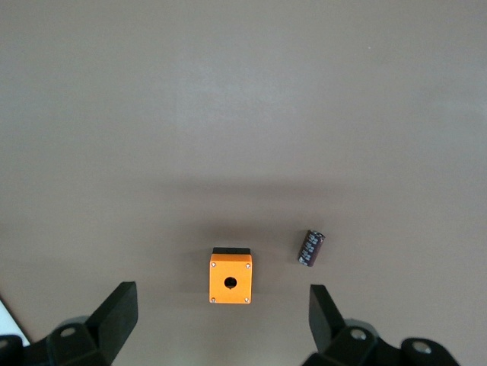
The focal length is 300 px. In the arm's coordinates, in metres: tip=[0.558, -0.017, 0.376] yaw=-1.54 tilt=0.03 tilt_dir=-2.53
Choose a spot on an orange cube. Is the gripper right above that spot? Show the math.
Orange cube: at (230, 279)
Where the gripper would land: (234, 188)
Offset right in the image ≈ -0.009 m
Offset up in the image ≈ -0.162 m
Image right, in the arm's axes = (cos(yaw), sin(yaw)) = (cos(-1.54), sin(-1.54)) = (0.031, -1.000)
Image up, in the arm's axes = (-sin(yaw), cos(yaw)) = (1.000, 0.031)
Move = offset right × image right + offset up × image up = -0.009 × (0.031, -1.000) + (-0.162) × (1.000, 0.031) = (-0.162, 0.004) m
Goal = tip + move = (0.558, -0.017) + (-0.162, 0.004) = (0.396, -0.013) m
Distance to move = √((-0.162)² + 0.004²) = 0.162 m
Lined up (within 0.02 m)? 0.162 ≥ 0.02, so no
